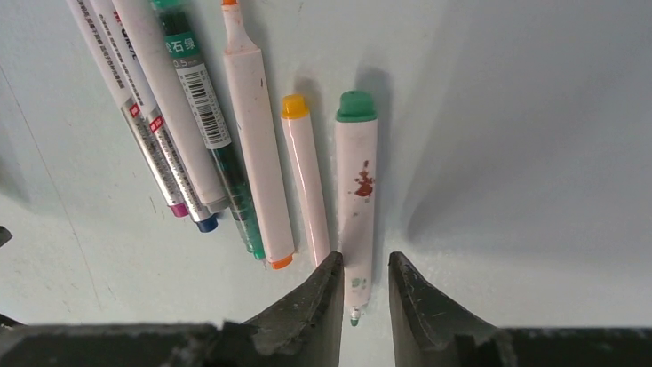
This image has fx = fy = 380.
### Give me the width of the small green pen cap @ (356, 111), please. In centimeters, please. Reply in plain English.
It's about 1.1 centimeters across.

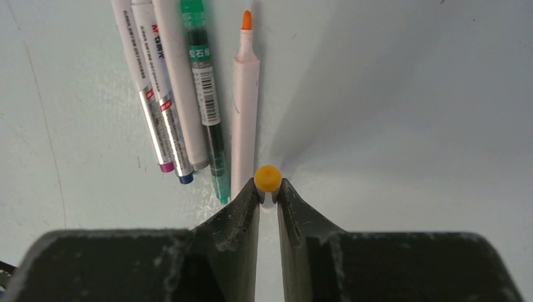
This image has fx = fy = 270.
### Give me the width of the yellow cap @ (267, 177), please. In centimeters, please. Reply in plain English.
It's about 1.3 centimeters across.

